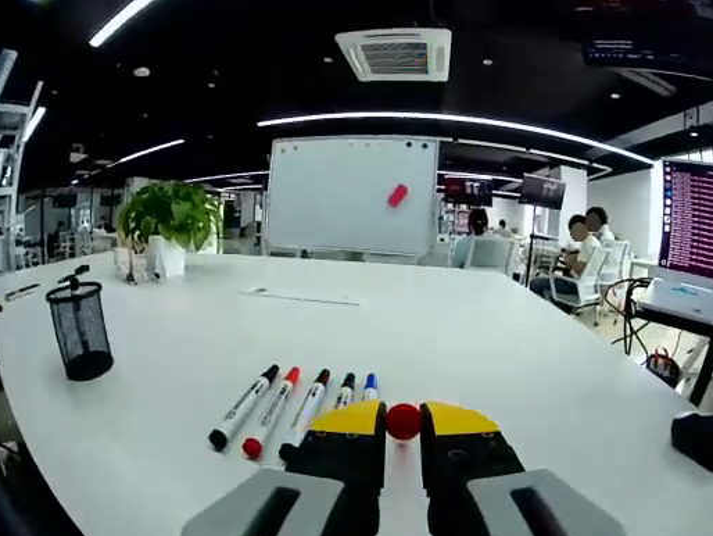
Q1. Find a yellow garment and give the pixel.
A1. I can't answer that: there isn't a yellow garment in the photo.

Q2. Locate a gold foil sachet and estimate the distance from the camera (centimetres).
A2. I can't find the gold foil sachet in this picture.

